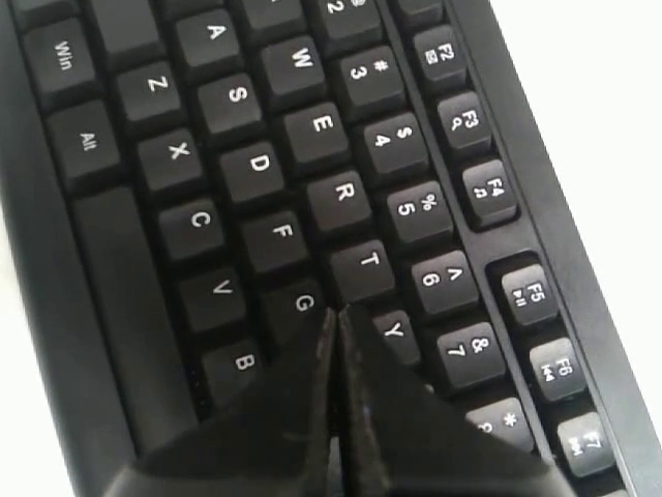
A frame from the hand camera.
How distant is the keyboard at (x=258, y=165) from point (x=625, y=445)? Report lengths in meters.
0.115 meters

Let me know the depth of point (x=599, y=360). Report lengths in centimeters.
12.9 centimeters

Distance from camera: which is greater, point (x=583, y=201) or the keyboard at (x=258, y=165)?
point (x=583, y=201)

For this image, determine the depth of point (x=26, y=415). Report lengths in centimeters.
14.0 centimeters

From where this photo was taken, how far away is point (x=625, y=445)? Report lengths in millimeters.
126 millimeters

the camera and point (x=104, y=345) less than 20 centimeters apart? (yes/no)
yes

